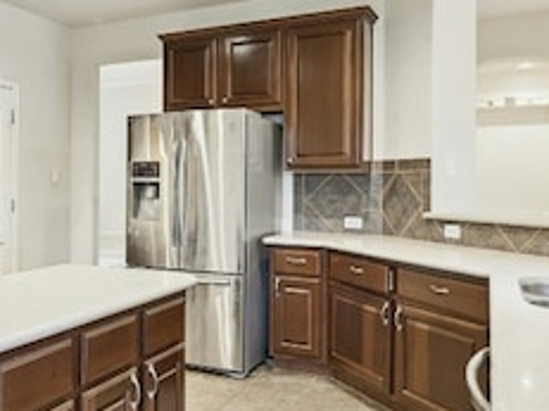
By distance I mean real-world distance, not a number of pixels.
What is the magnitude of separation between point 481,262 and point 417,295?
0.34m

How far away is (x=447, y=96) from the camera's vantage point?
14.2 ft

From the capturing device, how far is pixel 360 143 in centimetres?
445

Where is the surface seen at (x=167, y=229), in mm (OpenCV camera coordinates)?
(-760, 159, 4270)

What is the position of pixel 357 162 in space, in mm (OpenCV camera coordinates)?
(491, -293, 4452)

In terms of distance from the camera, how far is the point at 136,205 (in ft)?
14.3

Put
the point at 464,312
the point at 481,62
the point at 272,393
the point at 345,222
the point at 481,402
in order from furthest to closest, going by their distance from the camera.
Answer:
the point at 481,62 > the point at 345,222 > the point at 272,393 > the point at 464,312 > the point at 481,402

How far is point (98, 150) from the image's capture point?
17.9ft

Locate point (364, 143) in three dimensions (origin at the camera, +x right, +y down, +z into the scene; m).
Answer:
(0.54, -0.42, 4.50)

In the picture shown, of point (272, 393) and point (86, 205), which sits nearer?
point (272, 393)

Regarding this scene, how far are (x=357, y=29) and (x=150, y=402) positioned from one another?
305 cm

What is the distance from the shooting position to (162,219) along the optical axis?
428cm

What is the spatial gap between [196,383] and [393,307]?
4.20 feet

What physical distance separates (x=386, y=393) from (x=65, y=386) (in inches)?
92.7

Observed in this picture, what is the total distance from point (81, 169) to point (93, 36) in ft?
3.93

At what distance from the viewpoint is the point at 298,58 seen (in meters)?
4.49

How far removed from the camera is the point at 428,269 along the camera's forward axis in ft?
11.1

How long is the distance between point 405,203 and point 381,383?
1302mm

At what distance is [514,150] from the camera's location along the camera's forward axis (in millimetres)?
6870

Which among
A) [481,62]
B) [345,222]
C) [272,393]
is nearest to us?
[272,393]

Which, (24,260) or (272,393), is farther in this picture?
(24,260)

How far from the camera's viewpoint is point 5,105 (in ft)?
15.3

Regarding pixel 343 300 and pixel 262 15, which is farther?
pixel 262 15
